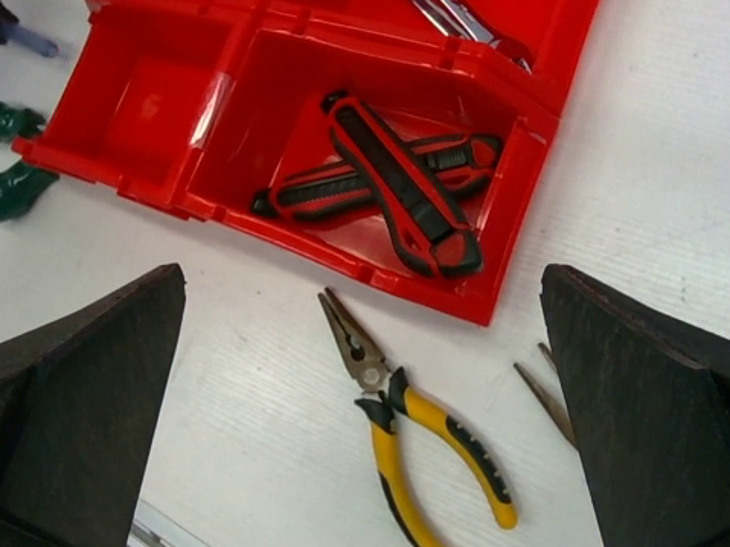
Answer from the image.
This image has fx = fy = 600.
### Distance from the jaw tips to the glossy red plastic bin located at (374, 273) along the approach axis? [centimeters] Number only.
8

